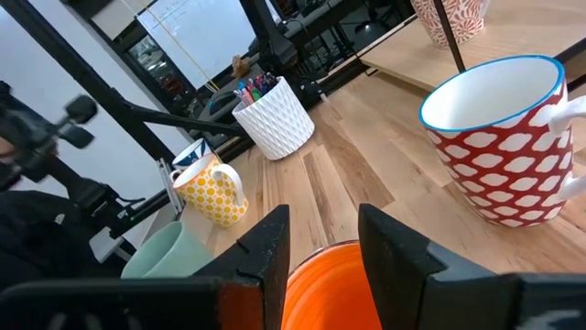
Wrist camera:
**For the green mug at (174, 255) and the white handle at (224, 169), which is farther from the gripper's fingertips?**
white handle

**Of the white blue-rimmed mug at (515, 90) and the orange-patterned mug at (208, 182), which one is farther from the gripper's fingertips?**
orange-patterned mug

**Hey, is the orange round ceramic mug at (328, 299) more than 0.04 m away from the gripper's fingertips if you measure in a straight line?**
yes

